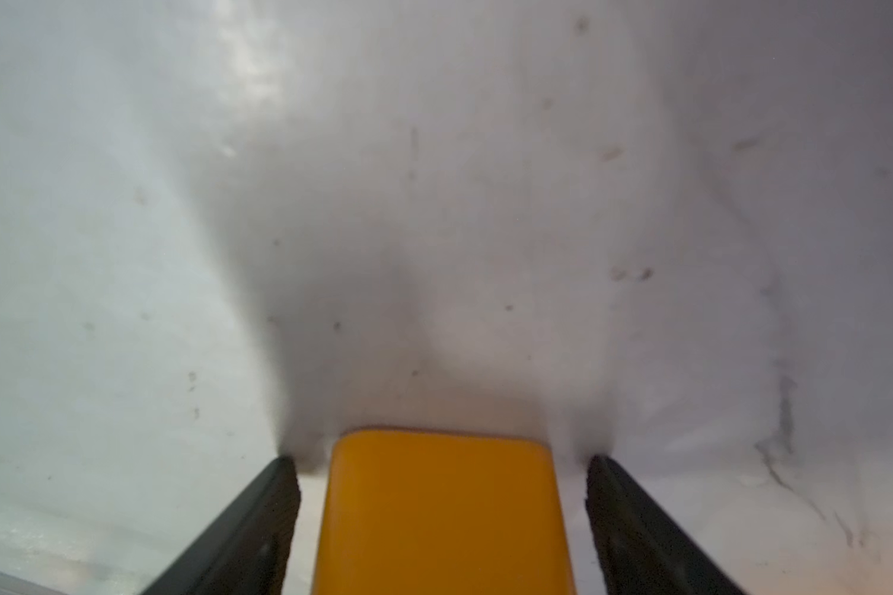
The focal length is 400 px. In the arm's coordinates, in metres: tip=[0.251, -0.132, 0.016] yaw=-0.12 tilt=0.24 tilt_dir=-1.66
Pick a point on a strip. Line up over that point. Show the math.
Strip: pixel (442, 533)
Going straight down, the gripper lands at: (450, 471)
Offset right in the picture: about -0.002 m
Offset up in the picture: about 0.013 m, ignoring height (the point only appears below the landing spot because of the viewpoint)
Picture right, in the arm's axes = (cos(yaw), sin(yaw)) = (cos(-0.12), sin(-0.12)) = (0.993, -0.120)
Picture up, in the arm's axes = (-sin(yaw), cos(yaw)) = (0.120, 0.993)
Move = offset right * picture right + offset up * picture up = -0.002 * (0.993, -0.120) + 0.013 * (0.120, 0.993) = (0.000, 0.013) m
Goal = tip + move = (0.251, -0.132) + (0.000, 0.013) = (0.251, -0.119) m
Length of the move = sqrt(0.000^2 + 0.013^2) = 0.013 m
Lined up to begin with (within 0.02 m)? 0.013 < 0.02, so yes
